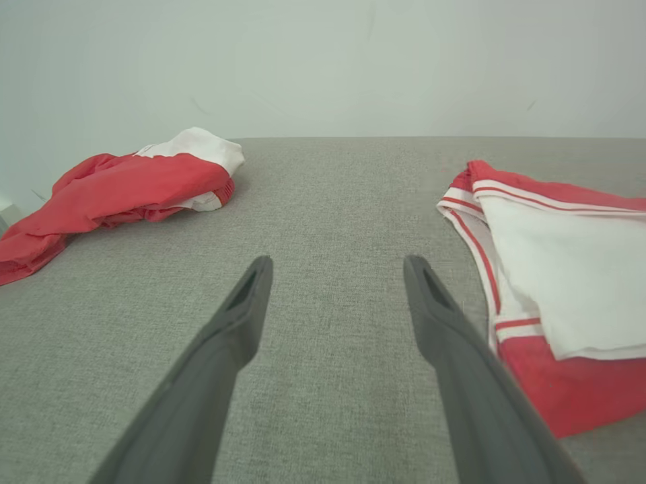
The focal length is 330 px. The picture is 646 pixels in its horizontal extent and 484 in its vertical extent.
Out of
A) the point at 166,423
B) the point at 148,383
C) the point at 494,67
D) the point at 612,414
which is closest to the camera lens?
the point at 166,423

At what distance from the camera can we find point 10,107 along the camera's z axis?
641 millimetres

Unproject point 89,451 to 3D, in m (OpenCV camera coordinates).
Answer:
(-0.119, 0.107, 0.159)

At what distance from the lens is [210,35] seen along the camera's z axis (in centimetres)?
53.9

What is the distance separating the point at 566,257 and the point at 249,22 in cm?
55.4

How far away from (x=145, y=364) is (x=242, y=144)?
1.089ft

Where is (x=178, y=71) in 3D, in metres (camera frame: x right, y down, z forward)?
(-0.249, -0.295, 0.576)

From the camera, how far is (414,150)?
0.377m

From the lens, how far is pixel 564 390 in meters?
0.145

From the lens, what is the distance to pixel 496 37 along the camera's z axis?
49.0 cm

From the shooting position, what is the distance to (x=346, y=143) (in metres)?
0.417

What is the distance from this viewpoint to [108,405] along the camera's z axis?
175 mm

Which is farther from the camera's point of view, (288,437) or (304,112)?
(304,112)

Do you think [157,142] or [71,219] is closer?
[71,219]

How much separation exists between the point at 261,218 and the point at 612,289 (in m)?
0.247

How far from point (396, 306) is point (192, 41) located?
57.0cm

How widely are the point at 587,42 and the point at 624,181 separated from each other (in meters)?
0.335

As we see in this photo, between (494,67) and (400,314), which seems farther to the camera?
(494,67)

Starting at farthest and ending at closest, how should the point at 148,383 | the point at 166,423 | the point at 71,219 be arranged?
the point at 71,219
the point at 148,383
the point at 166,423

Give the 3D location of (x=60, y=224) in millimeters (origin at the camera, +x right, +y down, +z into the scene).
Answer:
(-227, -15, 283)

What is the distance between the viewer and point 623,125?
1.730 ft

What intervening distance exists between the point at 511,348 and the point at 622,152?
0.334m

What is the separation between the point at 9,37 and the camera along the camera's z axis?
56.8cm
